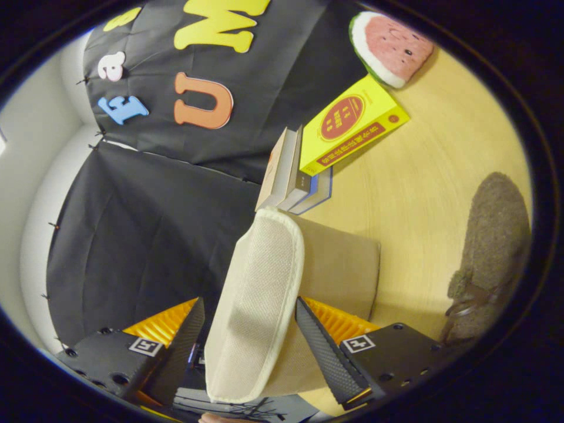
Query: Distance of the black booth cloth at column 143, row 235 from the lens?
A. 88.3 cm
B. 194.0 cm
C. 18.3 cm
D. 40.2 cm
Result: A.
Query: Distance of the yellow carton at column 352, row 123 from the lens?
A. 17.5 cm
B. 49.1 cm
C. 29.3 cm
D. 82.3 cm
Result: C.
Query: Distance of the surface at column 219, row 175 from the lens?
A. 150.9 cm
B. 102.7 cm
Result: B.
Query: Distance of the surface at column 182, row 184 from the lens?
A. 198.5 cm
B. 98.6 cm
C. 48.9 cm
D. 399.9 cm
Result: B.
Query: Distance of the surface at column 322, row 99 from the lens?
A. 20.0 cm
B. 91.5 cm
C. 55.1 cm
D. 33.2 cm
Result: C.
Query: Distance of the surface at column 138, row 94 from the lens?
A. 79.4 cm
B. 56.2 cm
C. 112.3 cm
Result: B.
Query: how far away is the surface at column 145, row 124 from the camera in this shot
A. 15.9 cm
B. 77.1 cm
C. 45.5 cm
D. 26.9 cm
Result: B.
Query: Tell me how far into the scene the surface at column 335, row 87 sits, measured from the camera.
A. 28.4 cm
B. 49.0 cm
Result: B.
